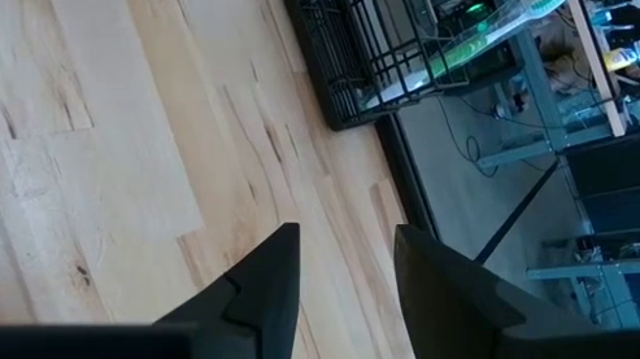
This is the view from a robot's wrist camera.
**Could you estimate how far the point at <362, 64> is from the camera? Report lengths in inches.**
15.9 in

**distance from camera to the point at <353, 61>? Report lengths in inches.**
15.8 in

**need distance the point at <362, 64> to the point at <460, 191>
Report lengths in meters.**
2.326 m

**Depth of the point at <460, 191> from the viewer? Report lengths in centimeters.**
258.1 cm

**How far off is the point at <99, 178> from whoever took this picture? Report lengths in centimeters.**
21.4 cm

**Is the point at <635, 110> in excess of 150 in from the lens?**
No

